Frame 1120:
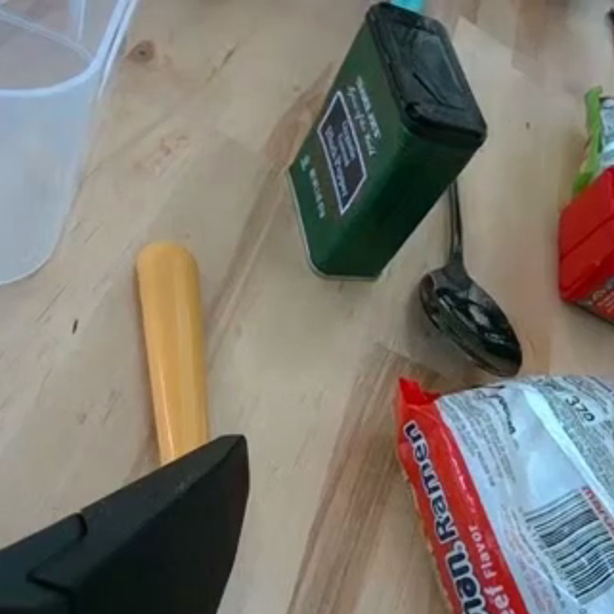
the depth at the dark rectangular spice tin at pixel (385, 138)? The distance from the camera to the dark rectangular spice tin at pixel (385, 138) comes out to 20.2cm.
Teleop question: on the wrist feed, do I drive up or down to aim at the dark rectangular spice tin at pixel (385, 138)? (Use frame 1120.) As shown by the wrist cam, the gripper reaches the dark rectangular spice tin at pixel (385, 138) in aim by moving up.
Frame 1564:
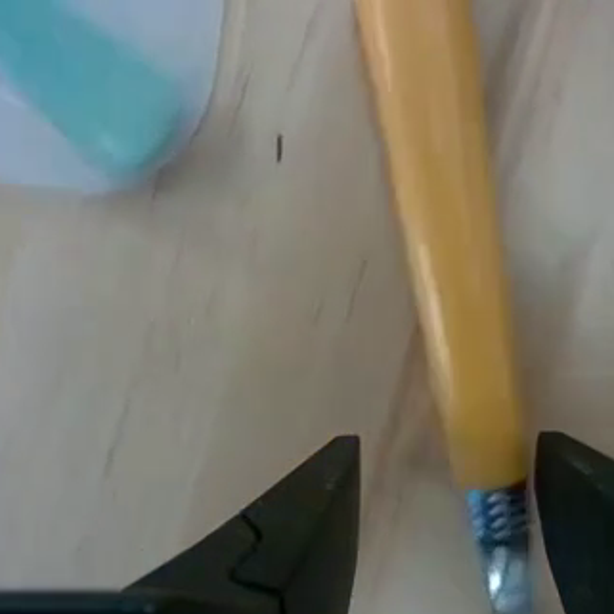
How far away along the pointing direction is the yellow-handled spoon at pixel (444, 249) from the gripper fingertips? For the fingertips to be even with the yellow-handled spoon at pixel (444, 249), the arm must advance 0.8cm.
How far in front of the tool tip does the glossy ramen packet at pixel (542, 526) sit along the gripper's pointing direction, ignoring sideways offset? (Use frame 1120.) The gripper's remaining advance to be level with the glossy ramen packet at pixel (542, 526) is 6.1cm.
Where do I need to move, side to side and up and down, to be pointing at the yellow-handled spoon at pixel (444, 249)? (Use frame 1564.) Lining the jaws up with the yellow-handled spoon at pixel (444, 249) requires a translation of 0.1cm to the left and 3.5cm up.
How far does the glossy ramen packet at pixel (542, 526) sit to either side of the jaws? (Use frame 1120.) Laterally, the glossy ramen packet at pixel (542, 526) lies away from the gripper tips by 3.5cm to the right.
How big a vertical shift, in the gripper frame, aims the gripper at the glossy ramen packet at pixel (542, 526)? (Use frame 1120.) Aligning the fingers with the glossy ramen packet at pixel (542, 526), as seen in the wrist camera, takes a vertical move of 5.9cm down.
